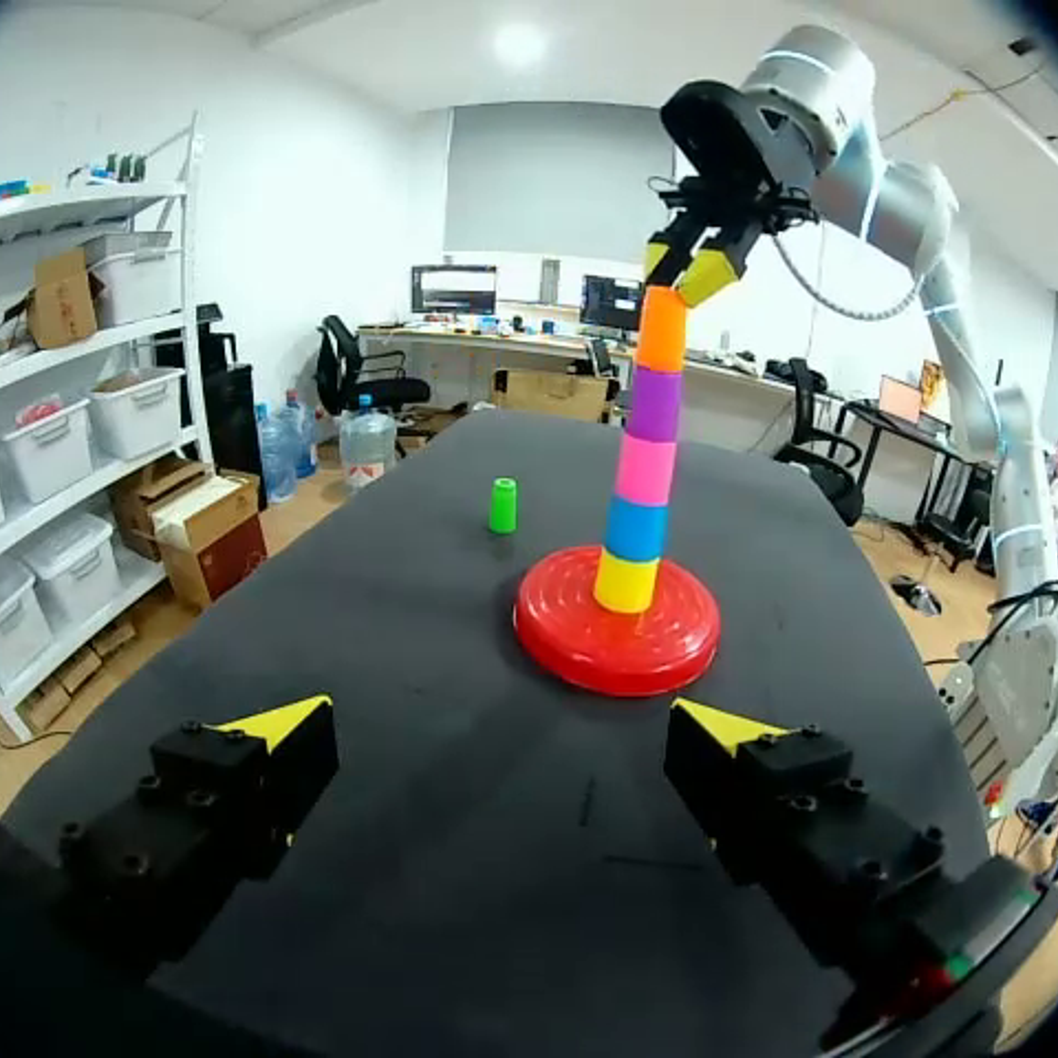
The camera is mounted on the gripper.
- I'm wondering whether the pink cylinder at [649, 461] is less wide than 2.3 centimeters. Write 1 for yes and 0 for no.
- 0
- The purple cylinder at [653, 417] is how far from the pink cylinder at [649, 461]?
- About 3 centimeters.
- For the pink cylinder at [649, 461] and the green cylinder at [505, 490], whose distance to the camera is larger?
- That's the green cylinder.
